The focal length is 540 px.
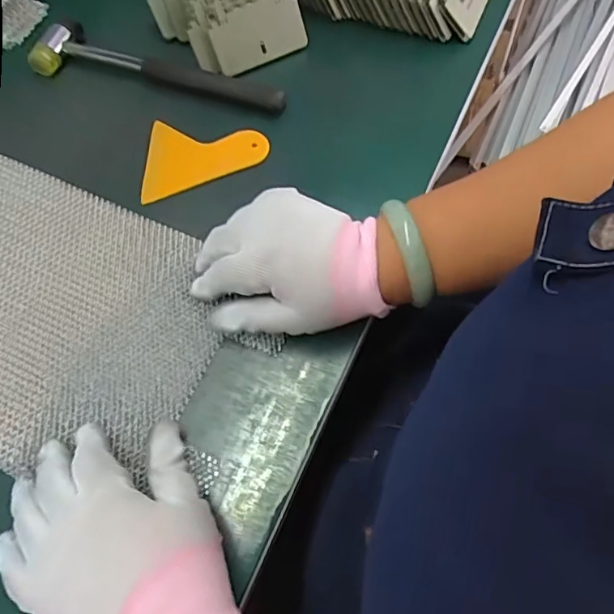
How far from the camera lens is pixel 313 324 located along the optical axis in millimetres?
349

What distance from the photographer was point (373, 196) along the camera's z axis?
1.756 ft

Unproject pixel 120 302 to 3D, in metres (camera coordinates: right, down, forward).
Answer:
(-0.136, -0.003, 0.389)

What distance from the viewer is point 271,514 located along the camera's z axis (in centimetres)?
32.5

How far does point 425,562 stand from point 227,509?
6.81 inches

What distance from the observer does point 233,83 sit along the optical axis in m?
0.463

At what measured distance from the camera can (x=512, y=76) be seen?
2.097 feet

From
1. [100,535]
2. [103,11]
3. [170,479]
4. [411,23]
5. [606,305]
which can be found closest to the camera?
[606,305]

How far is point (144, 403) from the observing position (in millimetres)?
358

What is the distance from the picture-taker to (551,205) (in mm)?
206

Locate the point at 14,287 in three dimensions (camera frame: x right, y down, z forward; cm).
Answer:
(-21.4, -1.5, 39.3)

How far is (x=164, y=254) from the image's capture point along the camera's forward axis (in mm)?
405

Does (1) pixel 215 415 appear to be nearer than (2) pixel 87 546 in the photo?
No

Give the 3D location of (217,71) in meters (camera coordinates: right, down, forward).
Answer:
(-0.079, -0.207, 0.471)

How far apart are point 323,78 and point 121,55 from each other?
0.184 meters

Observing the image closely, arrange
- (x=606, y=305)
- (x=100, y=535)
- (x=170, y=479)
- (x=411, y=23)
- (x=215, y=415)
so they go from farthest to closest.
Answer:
(x=411, y=23)
(x=215, y=415)
(x=170, y=479)
(x=100, y=535)
(x=606, y=305)

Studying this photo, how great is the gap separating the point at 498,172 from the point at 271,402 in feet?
0.669

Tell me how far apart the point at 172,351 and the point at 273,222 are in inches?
4.48

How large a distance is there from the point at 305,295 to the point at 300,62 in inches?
10.48

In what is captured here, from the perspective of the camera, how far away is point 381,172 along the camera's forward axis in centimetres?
52.6

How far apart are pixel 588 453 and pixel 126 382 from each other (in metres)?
0.294

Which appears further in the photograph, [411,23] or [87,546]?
[411,23]

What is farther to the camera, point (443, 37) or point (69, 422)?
point (443, 37)
